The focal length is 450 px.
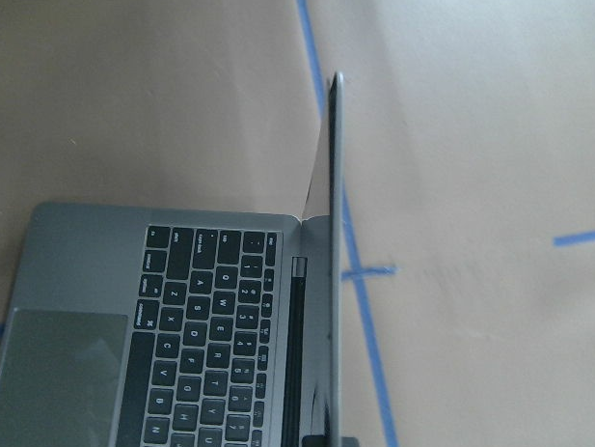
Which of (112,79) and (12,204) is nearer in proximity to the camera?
(12,204)

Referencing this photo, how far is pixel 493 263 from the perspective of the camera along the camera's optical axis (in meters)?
0.425

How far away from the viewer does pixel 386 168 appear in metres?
0.433

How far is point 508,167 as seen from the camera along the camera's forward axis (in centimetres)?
45.8

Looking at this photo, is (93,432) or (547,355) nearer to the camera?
(93,432)

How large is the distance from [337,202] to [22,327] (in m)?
0.298

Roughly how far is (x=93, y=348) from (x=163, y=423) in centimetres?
7.4

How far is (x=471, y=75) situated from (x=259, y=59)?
0.747ft

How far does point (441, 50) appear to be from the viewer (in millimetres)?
485

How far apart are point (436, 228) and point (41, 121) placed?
36.5cm

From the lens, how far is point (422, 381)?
38.2 cm

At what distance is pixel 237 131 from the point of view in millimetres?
415

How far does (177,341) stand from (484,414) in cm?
26.6

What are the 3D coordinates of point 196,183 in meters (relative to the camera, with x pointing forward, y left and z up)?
(0.394, 0.089, 0.035)

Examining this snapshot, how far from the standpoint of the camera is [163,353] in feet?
1.079

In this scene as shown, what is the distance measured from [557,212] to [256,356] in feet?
1.102

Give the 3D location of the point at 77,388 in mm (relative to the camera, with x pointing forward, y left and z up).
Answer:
(318, 156, -117)

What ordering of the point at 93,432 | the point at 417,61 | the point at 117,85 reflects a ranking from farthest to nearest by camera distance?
the point at 417,61
the point at 117,85
the point at 93,432

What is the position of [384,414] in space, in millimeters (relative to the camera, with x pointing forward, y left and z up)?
(369, -71, -157)

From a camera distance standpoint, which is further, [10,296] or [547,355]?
[547,355]

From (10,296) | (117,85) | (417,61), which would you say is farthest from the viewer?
(417,61)

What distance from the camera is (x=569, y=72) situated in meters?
0.509

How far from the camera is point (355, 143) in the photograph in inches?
17.10
